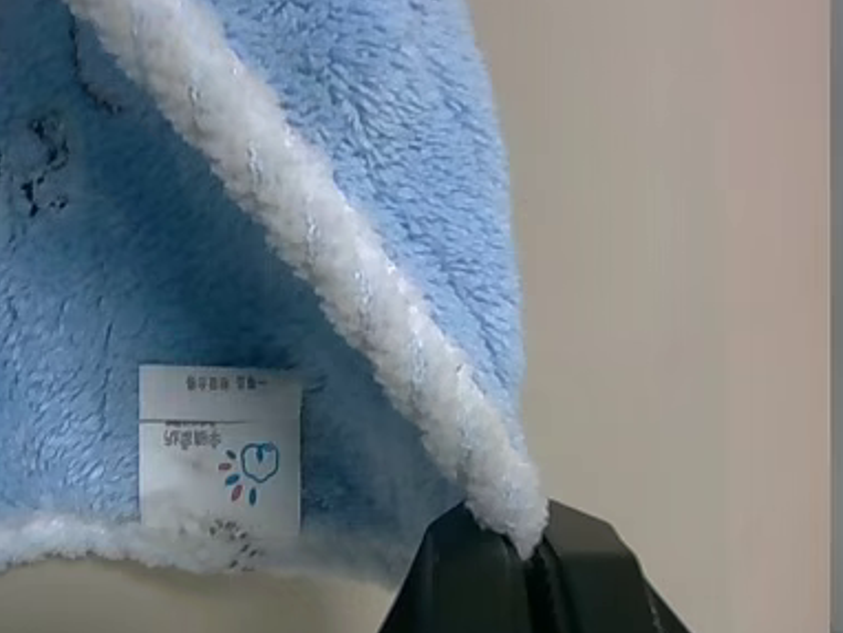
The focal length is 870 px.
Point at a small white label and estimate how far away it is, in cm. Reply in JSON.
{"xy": [219, 444], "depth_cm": 11.4}
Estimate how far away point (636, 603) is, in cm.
7.1
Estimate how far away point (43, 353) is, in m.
0.102
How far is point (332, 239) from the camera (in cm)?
7.8
